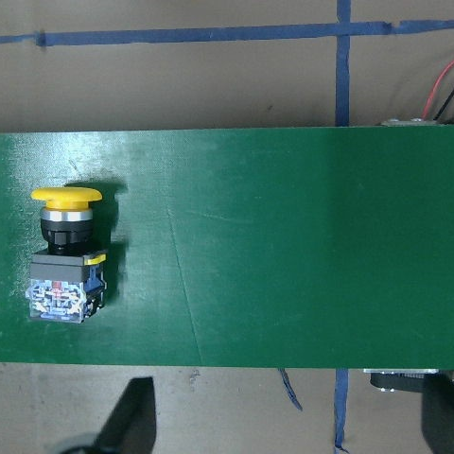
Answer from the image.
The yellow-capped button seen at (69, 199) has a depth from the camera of 10 inches.
